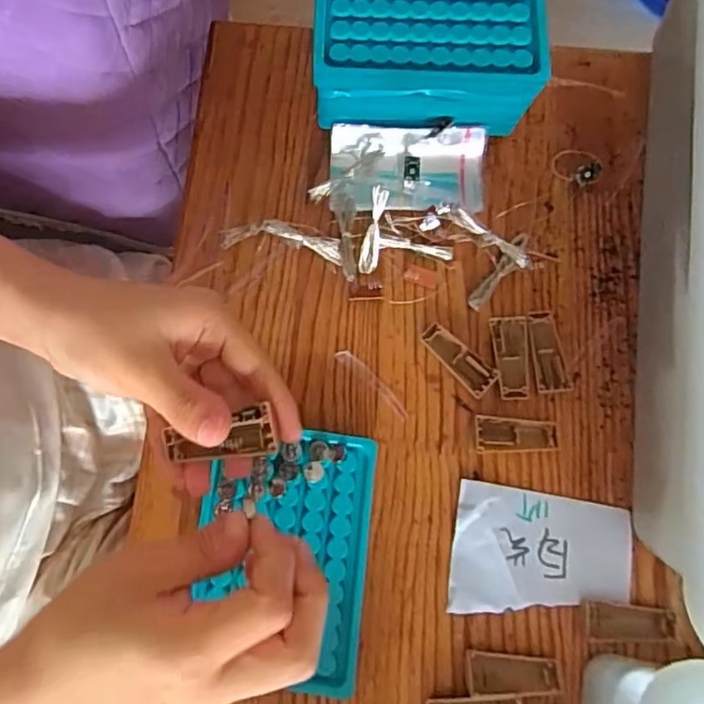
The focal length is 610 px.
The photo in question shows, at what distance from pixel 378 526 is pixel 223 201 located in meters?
0.227

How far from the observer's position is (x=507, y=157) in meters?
0.413

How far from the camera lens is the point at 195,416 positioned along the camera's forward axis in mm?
249

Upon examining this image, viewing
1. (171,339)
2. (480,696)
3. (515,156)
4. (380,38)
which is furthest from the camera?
(515,156)

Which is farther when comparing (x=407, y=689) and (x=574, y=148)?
(x=574, y=148)

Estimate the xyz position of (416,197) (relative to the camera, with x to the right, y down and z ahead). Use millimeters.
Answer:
(42, -105, 397)

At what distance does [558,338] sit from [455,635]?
18.2 centimetres

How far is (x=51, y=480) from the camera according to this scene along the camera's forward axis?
0.373 m

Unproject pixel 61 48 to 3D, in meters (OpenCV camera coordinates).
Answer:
(-0.149, -0.155, 0.276)

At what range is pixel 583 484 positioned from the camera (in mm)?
391

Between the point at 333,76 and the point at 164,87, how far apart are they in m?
0.126

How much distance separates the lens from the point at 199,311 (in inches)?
10.33

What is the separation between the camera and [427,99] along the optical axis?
35.9 cm

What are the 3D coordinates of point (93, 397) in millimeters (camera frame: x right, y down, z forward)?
(-179, 29, 409)

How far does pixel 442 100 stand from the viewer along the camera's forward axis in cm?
36.0

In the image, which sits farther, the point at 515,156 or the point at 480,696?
the point at 515,156

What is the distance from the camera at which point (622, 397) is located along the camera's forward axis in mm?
397

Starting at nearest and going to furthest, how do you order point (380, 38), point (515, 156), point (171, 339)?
point (171, 339), point (380, 38), point (515, 156)

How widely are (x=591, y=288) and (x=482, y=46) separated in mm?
169

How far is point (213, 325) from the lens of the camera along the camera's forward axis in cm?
26.4

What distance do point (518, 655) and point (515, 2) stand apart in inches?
14.46

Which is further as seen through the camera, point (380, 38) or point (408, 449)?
point (408, 449)

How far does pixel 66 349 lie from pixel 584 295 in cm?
31.3
